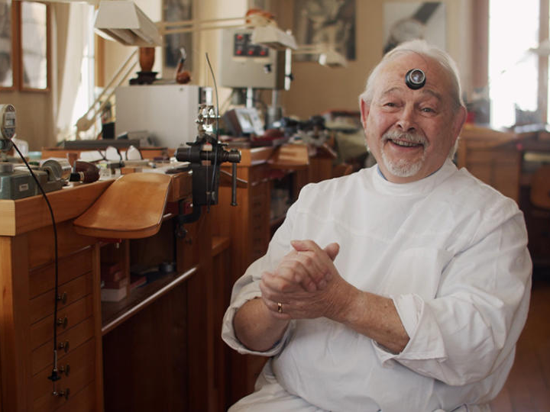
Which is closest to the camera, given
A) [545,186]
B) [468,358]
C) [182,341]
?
[468,358]

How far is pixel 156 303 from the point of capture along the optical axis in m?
2.43

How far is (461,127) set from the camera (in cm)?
183

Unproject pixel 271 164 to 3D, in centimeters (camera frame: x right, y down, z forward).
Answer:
(-2, -20, 344)

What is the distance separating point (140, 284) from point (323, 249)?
0.80m

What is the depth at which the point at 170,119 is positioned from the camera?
3025 mm

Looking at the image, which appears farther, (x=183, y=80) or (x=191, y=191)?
(x=183, y=80)

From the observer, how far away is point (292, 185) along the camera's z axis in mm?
4666

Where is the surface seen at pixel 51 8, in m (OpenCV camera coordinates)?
(-1.19, -1.06, 3.80)

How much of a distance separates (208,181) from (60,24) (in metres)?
2.19

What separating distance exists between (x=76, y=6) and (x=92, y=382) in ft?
9.29

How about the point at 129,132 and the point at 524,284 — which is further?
the point at 129,132

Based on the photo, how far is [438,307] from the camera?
150cm

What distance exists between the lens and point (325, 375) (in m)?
1.61

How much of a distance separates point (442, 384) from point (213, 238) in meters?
1.60

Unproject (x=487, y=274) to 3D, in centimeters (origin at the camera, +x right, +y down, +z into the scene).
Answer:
(45, 15, 155)

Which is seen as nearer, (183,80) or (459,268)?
(459,268)

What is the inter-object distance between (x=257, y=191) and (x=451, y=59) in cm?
161

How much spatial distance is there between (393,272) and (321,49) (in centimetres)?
408

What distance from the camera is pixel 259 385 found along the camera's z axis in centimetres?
178

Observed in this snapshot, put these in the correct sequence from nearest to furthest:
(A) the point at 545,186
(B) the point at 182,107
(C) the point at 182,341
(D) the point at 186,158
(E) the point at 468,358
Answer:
(E) the point at 468,358
(D) the point at 186,158
(C) the point at 182,341
(B) the point at 182,107
(A) the point at 545,186

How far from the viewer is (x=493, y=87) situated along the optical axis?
338 inches

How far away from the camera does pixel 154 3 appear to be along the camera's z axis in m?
4.72
